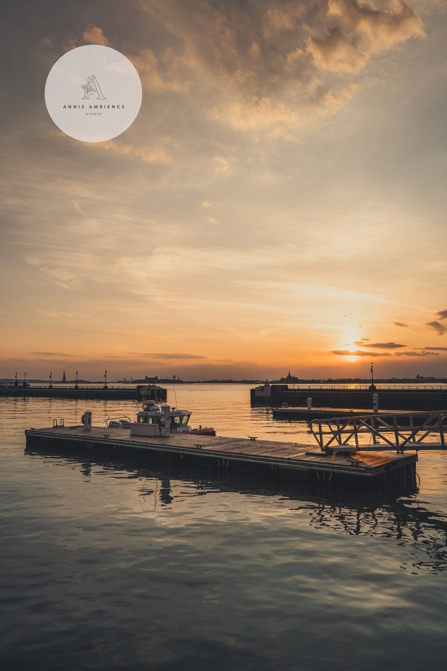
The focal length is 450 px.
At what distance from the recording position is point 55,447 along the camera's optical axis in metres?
36.3

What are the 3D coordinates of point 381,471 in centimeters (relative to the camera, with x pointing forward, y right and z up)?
(2178, 758, -652)

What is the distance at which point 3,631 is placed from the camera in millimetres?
9547

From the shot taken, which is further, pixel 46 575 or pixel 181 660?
pixel 46 575

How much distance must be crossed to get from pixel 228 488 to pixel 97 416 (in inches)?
2061

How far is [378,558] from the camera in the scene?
1352 centimetres

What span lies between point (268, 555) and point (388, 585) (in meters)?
3.52

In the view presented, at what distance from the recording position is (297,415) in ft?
211

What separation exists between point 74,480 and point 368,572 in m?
17.4

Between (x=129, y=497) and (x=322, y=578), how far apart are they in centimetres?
1143

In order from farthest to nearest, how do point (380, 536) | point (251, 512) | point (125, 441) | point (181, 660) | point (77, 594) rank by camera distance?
point (125, 441) > point (251, 512) > point (380, 536) > point (77, 594) > point (181, 660)

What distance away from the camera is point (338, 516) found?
17.9 m

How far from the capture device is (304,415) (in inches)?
2478

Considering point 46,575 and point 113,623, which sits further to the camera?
point 46,575

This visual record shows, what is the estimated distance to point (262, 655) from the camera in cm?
871

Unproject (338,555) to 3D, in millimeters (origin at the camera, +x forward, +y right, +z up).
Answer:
(13711, 3475, -6648)

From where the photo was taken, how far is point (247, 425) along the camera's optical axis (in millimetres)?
55094

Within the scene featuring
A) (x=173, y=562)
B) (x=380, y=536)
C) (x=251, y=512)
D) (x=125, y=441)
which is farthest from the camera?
(x=125, y=441)

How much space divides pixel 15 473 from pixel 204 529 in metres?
15.7

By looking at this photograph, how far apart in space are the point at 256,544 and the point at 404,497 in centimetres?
981

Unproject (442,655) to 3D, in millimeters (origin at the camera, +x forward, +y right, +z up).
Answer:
(8734, 4219, -6152)

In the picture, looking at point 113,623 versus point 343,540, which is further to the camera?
point 343,540

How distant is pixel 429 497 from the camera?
21062mm
